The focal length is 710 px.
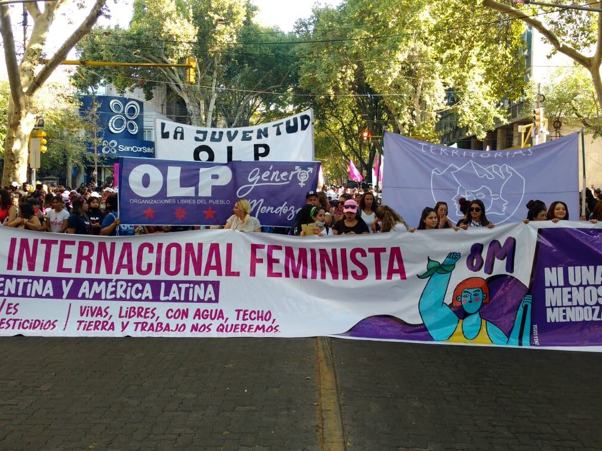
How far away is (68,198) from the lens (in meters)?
20.3

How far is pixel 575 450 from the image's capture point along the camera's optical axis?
4607mm

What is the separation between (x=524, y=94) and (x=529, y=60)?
93.5 ft

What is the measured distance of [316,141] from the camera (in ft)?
204

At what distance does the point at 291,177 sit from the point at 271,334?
3.37 metres

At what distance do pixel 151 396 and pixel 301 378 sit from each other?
50.7 inches

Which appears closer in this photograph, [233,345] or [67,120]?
[233,345]

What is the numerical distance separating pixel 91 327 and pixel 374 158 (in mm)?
50010

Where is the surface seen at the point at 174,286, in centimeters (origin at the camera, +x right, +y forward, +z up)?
(-137, 780, -67)

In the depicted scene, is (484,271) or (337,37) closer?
(484,271)

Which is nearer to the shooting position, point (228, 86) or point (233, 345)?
point (233, 345)

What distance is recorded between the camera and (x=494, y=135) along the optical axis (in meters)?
60.8

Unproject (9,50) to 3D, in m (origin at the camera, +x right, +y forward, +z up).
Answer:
(-7.61, 18.75, 4.59)

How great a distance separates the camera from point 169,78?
1839 inches

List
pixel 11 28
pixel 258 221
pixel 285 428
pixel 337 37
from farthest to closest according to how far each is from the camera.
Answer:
pixel 337 37 > pixel 11 28 > pixel 258 221 > pixel 285 428

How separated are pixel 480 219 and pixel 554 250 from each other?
6.34ft

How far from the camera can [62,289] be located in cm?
782

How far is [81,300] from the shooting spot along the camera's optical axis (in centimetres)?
780

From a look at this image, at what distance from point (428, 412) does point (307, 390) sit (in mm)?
1048

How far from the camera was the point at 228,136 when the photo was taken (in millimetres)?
11239

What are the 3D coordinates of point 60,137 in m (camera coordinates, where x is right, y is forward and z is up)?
(-17.27, 51.56, 6.37)

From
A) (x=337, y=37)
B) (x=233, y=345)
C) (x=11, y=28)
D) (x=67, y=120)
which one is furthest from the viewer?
(x=337, y=37)

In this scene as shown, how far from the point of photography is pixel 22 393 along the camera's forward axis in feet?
18.6
